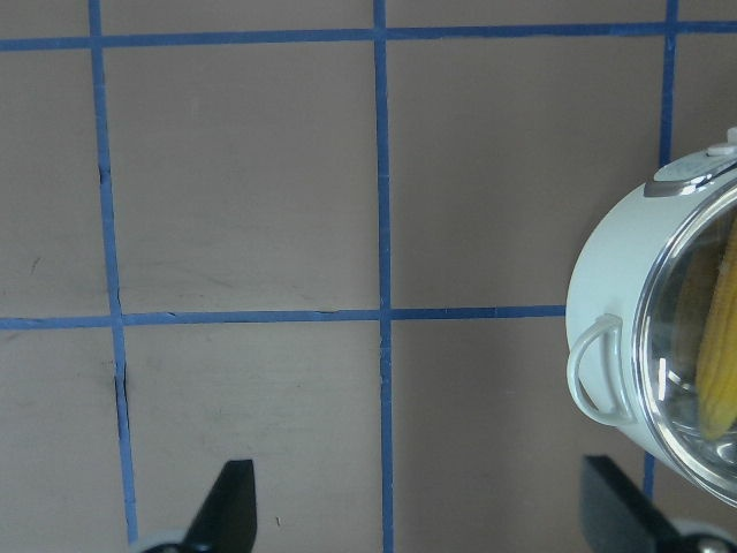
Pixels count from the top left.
The distance between the lens and the surface at (349, 345) is nineteen inches.
The distance between the lens and the surface at (75, 105) is eighteen inches.
The distance between the lens and the surface at (206, 466) is nineteen inches.
The distance between the lens and the surface at (98, 22) is eighteen inches.
The distance between the lens and the surface at (168, 160) is eighteen inches.
The distance between the lens and the surface at (352, 300) is eighteen inches.
From where the picture was taken, the surface at (449, 65) is about eighteen inches away.
